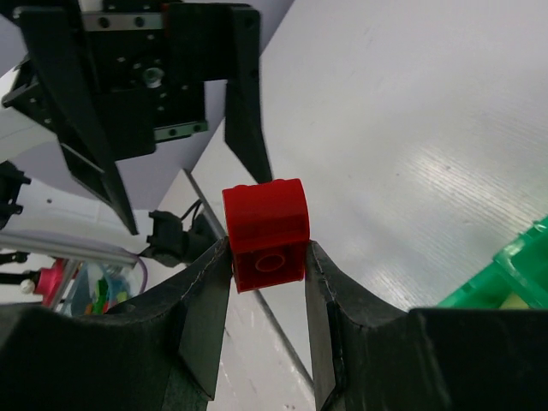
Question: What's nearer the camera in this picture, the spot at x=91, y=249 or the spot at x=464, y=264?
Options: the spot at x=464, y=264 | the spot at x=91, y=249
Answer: the spot at x=464, y=264

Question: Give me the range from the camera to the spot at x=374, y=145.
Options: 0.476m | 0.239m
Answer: 0.476m

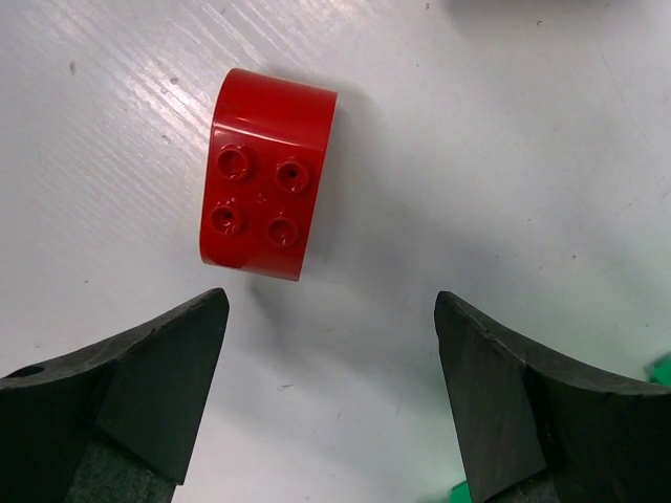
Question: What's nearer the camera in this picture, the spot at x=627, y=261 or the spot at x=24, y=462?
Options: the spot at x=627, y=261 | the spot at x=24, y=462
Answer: the spot at x=24, y=462

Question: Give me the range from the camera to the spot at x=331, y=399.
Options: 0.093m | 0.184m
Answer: 0.184m

